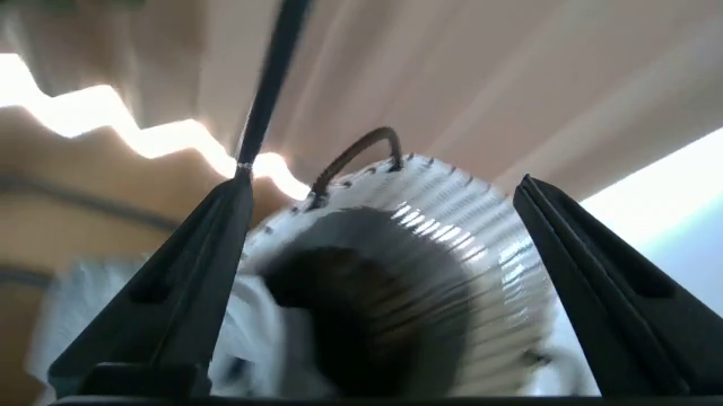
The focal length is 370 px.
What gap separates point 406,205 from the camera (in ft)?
1.83

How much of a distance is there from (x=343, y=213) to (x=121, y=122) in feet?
1.50

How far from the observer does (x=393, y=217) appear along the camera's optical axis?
1.910 feet

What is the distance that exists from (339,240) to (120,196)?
0.40 metres

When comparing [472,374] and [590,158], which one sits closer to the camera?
[472,374]

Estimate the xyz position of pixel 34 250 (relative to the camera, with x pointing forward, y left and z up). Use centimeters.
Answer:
(57.1, 50.7, -7.3)

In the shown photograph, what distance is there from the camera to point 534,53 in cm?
53.8

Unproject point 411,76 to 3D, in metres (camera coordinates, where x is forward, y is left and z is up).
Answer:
(0.583, -0.081, 0.201)

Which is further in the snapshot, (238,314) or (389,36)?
(389,36)

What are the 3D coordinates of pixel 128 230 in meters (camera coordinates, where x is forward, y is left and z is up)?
(0.640, 0.403, -0.047)

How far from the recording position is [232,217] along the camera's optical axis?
0.14 m

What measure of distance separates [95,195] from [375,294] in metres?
0.52

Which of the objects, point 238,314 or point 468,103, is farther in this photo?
point 468,103

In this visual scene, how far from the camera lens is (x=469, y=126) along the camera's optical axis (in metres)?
0.69

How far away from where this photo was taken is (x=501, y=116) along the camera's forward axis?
0.67 meters

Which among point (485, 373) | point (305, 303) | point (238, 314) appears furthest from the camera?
point (305, 303)

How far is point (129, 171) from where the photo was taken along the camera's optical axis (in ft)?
2.18

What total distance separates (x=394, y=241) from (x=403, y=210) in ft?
0.24

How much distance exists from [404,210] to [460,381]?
0.25 m

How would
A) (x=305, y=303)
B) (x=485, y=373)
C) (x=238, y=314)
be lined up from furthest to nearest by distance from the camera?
1. (x=305, y=303)
2. (x=485, y=373)
3. (x=238, y=314)

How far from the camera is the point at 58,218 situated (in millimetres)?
601

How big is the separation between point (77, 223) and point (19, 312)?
14.9cm

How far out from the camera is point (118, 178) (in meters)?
0.65
